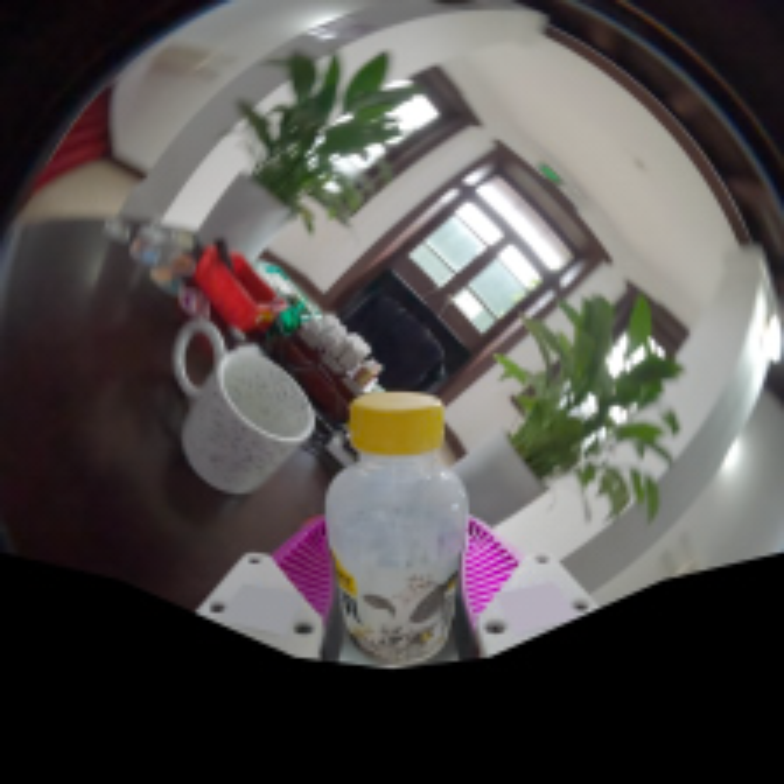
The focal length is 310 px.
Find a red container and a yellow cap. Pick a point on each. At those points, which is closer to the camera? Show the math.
Red container: pixel (239, 295), depth ≈ 36.1 cm
Yellow cap: pixel (379, 421), depth ≈ 9.7 cm
Depths: 9.7 < 36.1
Closer to the camera: yellow cap
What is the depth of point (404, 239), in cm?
329.3
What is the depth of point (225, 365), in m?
0.211
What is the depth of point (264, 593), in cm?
7.3
